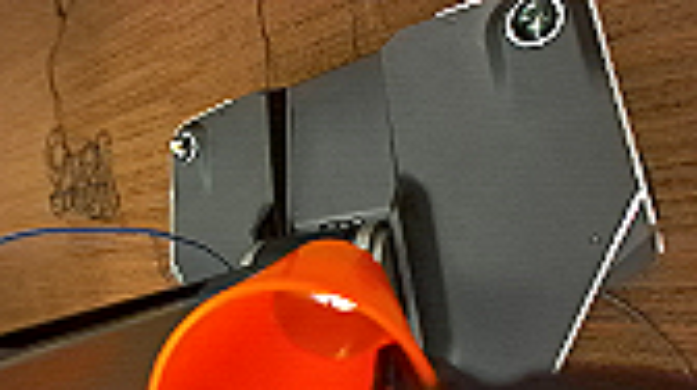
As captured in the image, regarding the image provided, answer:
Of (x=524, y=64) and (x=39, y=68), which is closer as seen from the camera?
(x=524, y=64)

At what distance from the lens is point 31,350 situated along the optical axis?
0.154m

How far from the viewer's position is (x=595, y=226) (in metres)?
0.353

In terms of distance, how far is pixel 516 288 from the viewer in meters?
0.379

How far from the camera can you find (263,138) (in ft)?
1.889

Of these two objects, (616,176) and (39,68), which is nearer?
(616,176)

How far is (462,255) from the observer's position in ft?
1.326

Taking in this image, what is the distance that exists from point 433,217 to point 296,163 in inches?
9.76

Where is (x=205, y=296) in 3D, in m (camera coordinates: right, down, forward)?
(-0.097, 0.070, 0.256)

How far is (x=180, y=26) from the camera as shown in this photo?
37.81 inches

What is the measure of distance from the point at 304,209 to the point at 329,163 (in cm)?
7.8

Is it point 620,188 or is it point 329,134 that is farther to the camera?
point 329,134

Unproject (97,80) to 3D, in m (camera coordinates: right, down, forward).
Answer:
(-0.708, -0.324, 1.059)

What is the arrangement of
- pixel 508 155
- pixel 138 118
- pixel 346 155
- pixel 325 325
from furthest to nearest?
pixel 138 118 → pixel 346 155 → pixel 508 155 → pixel 325 325

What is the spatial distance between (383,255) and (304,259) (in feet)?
0.790

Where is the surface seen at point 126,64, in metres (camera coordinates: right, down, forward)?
(-0.607, -0.359, 1.027)

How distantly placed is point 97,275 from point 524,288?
1.197 metres

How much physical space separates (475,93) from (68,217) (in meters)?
1.205

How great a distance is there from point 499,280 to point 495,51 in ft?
0.819

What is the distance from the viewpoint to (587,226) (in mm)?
357

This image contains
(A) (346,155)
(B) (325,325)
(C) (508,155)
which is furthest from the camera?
(A) (346,155)

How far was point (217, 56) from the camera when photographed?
2.912 ft

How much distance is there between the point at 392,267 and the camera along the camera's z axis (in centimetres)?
39.0
